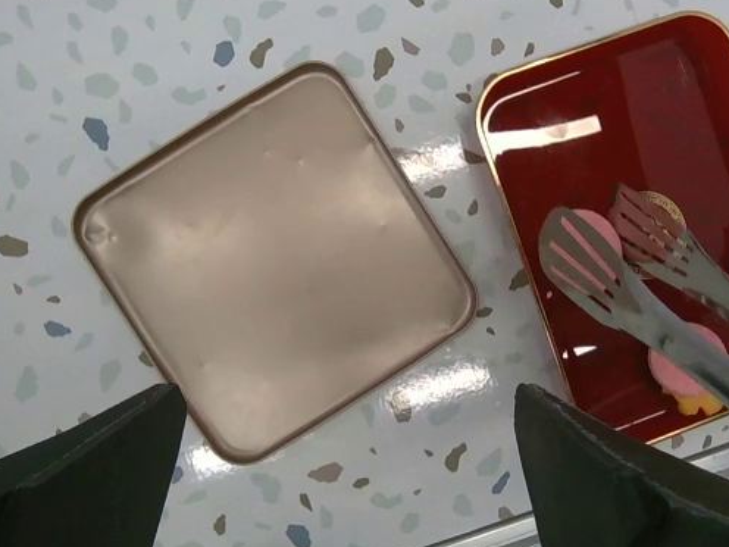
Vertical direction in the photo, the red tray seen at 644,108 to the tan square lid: down.
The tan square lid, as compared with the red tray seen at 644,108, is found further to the left in the image.
